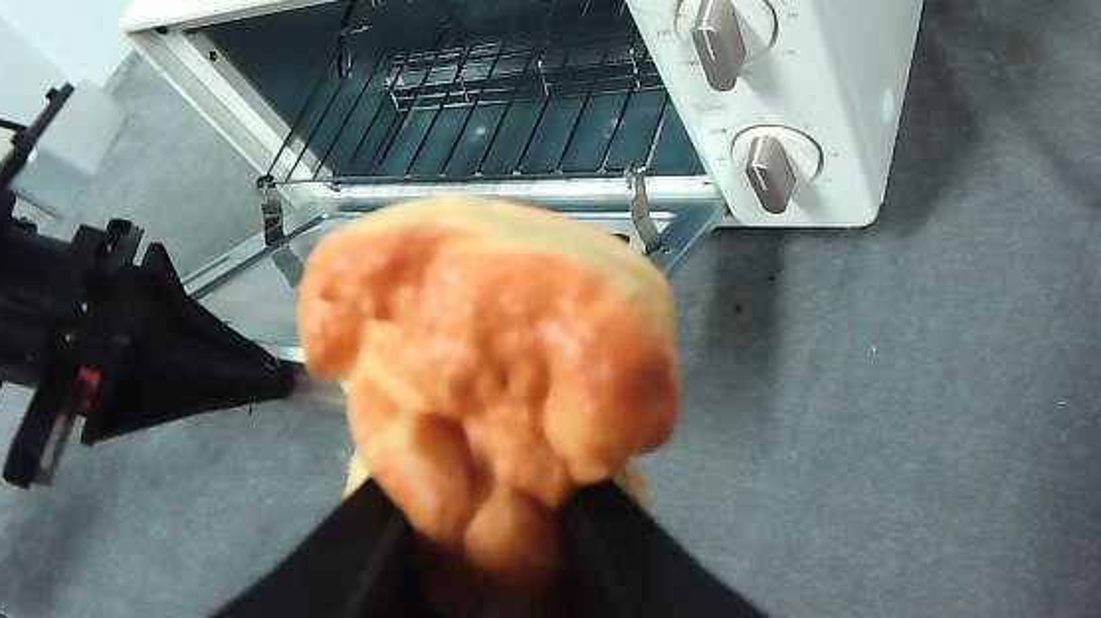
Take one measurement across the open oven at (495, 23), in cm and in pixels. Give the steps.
Real span ~ 40.4 cm
Endpoints: (132, 41), (921, 4)
Span in the image = sqrt((921 - 132)**2 + (41 - 4)**2) = 790 px
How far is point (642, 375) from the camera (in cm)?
9.1
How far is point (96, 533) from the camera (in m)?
0.558
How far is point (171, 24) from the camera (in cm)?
47.0
